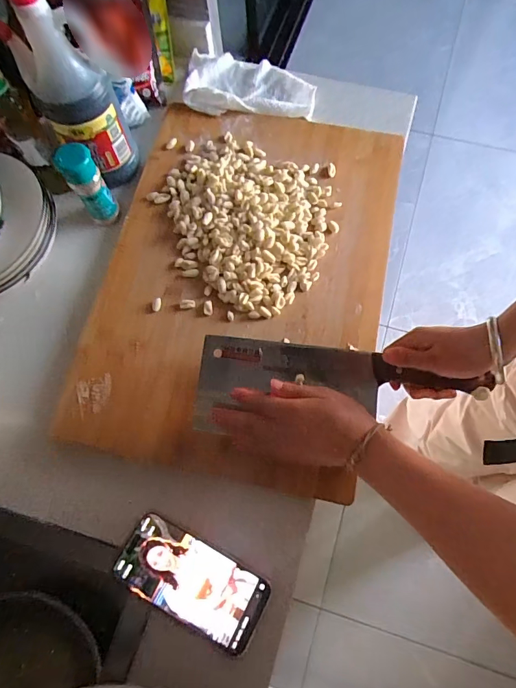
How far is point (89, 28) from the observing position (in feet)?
1.812

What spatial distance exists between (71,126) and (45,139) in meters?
0.053

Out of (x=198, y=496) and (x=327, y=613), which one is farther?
(x=327, y=613)

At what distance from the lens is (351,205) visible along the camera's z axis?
54.4 cm

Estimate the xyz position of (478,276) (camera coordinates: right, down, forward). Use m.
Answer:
(0.766, -0.236, 1.430)

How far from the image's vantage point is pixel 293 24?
75.13 inches

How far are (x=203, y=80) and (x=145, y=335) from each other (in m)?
0.445

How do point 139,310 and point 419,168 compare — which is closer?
point 139,310

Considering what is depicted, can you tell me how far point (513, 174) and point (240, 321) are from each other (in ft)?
5.577

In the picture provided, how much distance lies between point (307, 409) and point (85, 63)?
443 mm

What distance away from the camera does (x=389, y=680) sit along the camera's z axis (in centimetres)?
108.2

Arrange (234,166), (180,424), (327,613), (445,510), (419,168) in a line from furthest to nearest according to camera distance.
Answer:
1. (419,168)
2. (327,613)
3. (234,166)
4. (180,424)
5. (445,510)

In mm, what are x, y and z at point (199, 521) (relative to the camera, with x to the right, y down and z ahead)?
(-59, 182, 426)

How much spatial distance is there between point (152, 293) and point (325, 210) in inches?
9.66

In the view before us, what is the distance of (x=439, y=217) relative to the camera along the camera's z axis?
1.515 meters

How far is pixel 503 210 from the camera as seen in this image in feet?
5.180

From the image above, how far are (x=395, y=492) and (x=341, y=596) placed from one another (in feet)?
3.082

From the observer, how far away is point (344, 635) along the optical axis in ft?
3.590

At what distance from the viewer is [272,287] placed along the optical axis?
0.499 metres

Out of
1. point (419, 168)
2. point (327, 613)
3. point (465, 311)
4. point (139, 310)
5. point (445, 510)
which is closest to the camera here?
point (445, 510)

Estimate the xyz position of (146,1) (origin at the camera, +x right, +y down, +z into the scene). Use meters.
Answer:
(-0.158, -0.488, 0.596)

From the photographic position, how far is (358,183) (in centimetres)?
55.9

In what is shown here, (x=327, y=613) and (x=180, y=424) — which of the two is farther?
(x=327, y=613)
